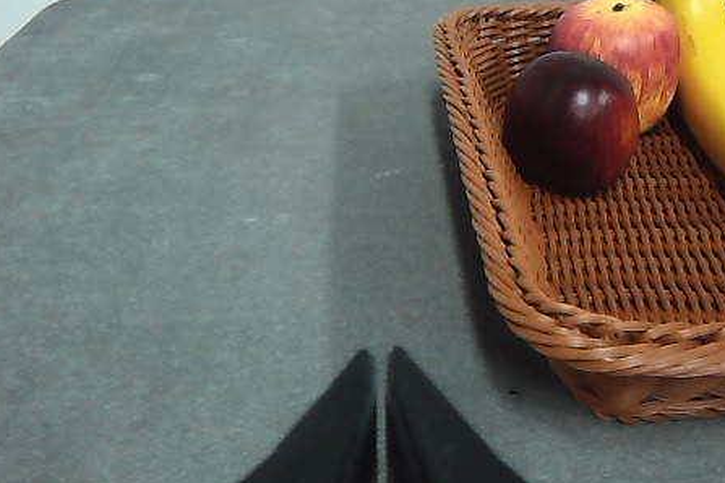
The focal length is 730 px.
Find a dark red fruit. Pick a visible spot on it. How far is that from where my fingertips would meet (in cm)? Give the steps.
Where the fingertips would meet: pixel (387, 370), depth ≈ 12.3 cm
Dark red fruit: pixel (570, 120), depth ≈ 33.0 cm
Forward = object depth − fingertip depth = 33.0 − 12.3 = 20.7 cm
Right of the fingertips ≈ 8.3 cm
Down from the fingertips ≈ -6.3 cm
Total distance = √(forward² + right² + down²) = √(20.7² + 8.3² + (-6.3)²) = 23.2 cm
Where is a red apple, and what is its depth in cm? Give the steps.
Pixel: (631, 31)
Opposite edges: (579, 3), (675, 90)
Apparent span = √((675 − 579)² + (90 − 3)²) = 130 px
Physical span ≈ 6.7 cm
Distance = focal length × physical span / apparent span = 730 × 6.7 / 130 = 37.6 cm
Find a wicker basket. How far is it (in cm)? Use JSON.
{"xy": [670, 302], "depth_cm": 29.3}
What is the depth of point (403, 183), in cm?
39.2
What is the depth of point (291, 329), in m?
0.300
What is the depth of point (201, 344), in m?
0.295
